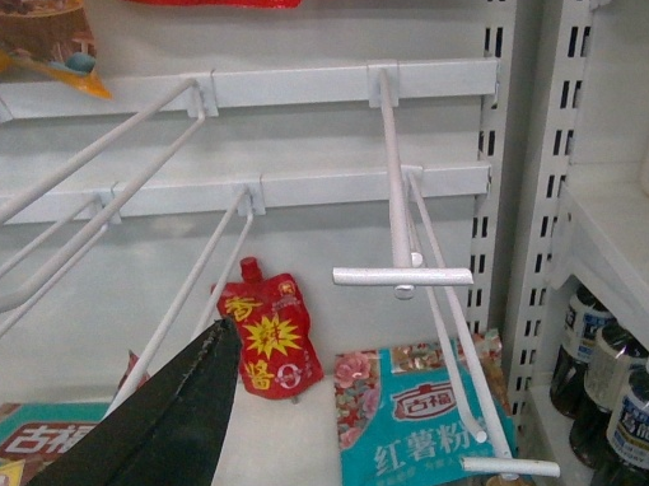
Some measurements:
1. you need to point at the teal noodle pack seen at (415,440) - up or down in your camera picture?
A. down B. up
A.
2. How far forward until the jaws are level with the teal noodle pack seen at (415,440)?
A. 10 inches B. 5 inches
A.
